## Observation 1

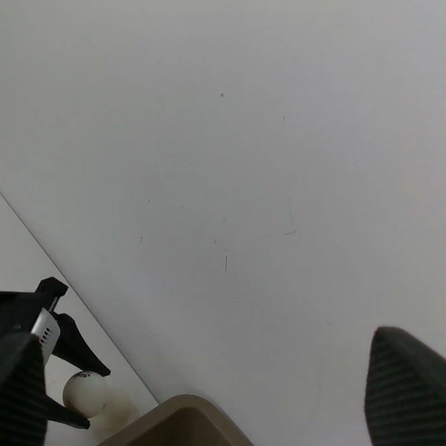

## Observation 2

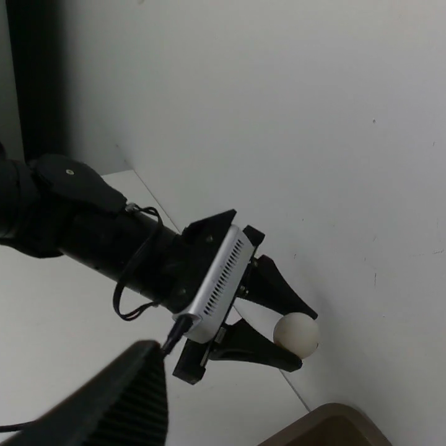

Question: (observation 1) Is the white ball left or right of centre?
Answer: left

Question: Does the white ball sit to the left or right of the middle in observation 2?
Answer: right

